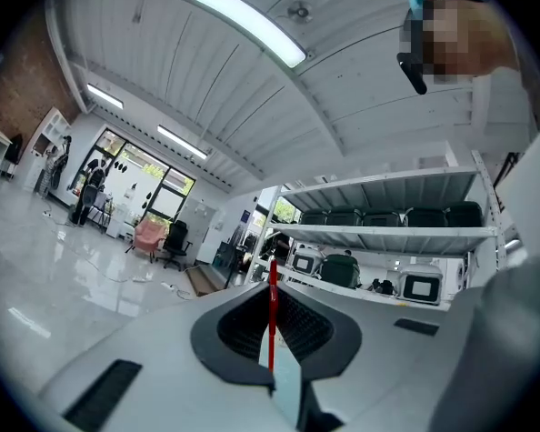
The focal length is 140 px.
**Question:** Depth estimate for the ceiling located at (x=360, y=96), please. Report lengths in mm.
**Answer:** The ceiling located at (x=360, y=96) sits about 1050 mm away.

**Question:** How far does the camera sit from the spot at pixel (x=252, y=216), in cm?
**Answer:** It's roughly 514.8 cm from the lens.

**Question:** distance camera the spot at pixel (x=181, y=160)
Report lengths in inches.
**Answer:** Close to 140.8 in.

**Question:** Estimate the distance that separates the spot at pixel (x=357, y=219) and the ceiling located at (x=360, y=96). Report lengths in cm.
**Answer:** I'd say 137.0 cm.

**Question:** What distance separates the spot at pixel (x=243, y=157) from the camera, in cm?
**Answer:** Looks like 289.9 cm.

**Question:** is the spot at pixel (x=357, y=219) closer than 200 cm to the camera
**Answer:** Yes.

